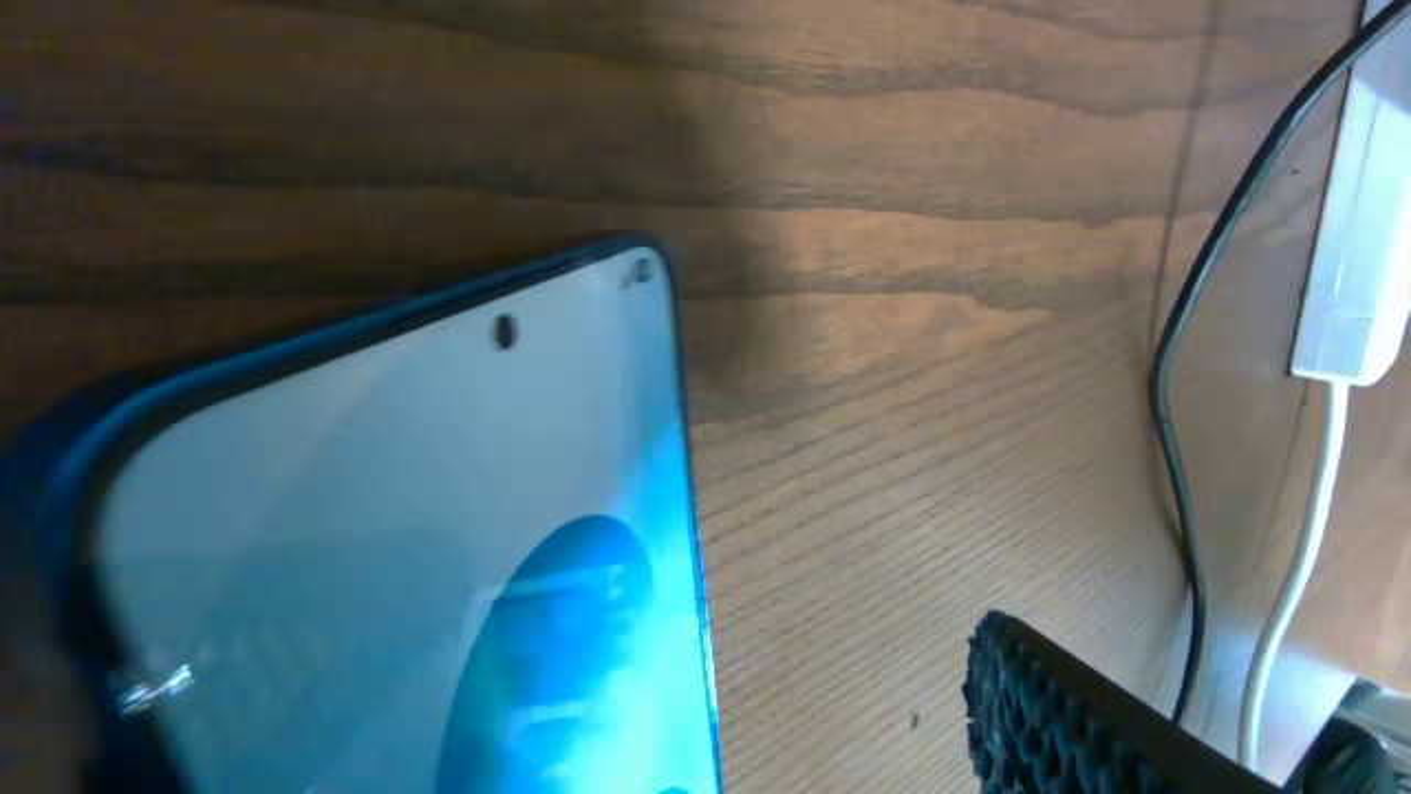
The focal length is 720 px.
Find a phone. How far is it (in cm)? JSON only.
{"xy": [360, 521], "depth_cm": 7.4}
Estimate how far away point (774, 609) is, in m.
0.140
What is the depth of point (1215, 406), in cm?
26.5
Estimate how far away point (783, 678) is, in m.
0.146
